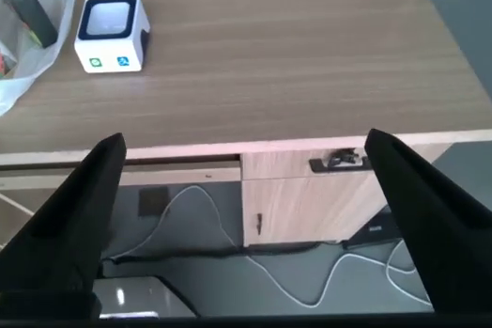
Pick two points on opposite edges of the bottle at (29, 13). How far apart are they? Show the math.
Physical span ≈ 3.9 cm
Edges: (21, 20), (40, 6)
Span in pixels = √((40 − 21)² + (20 − 6)²) = 24 px
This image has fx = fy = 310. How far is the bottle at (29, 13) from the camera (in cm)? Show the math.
Depth = focal length × physical span / span in pixels = 310 × 3.9 / 24 = 50.4 cm
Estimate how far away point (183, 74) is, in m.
0.494
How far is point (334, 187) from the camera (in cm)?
61.0
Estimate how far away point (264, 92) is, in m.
0.467
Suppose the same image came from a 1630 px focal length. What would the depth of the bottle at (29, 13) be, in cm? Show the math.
Depth = focal length × physical span / span in pixels = 1630 × 3.9 / 24 = 264.9 cm
